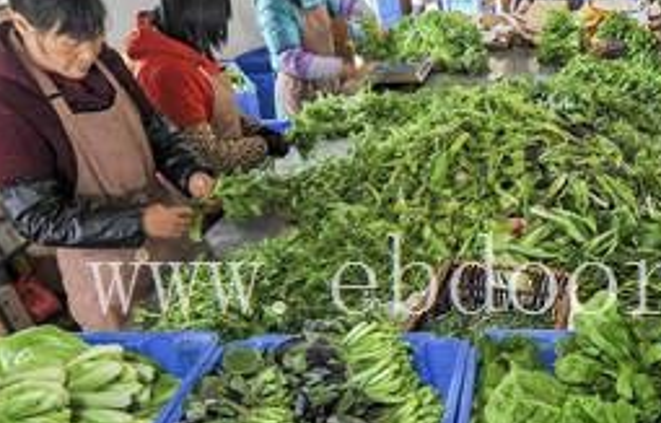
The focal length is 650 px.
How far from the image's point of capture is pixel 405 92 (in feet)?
15.0

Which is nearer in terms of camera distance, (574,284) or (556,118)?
(574,284)

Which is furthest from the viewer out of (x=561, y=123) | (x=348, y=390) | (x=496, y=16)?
(x=496, y=16)

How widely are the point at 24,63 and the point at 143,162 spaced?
0.56m

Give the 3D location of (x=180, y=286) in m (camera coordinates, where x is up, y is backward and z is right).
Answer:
(-0.27, -2.41, -0.48)

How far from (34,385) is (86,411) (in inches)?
5.9

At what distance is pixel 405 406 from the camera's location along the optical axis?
67.9 inches

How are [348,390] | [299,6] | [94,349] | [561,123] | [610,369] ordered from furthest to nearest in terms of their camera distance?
1. [299,6]
2. [561,123]
3. [94,349]
4. [348,390]
5. [610,369]

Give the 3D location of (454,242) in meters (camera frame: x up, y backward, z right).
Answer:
(-0.11, -2.30, 0.45)

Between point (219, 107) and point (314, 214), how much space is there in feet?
4.10

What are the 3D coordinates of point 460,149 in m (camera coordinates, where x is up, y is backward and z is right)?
(0.24, -2.52, 0.51)

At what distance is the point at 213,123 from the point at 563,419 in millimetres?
2898

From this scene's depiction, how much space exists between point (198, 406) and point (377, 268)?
0.84m

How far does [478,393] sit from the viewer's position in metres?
1.69

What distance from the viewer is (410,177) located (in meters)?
2.57

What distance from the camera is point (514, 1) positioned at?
7019mm

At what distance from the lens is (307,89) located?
4.76m

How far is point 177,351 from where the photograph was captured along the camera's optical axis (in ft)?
7.14

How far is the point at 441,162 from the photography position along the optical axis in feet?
8.16

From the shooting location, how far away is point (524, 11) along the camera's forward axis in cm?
617

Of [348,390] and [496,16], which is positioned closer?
[348,390]

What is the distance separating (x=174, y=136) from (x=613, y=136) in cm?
194
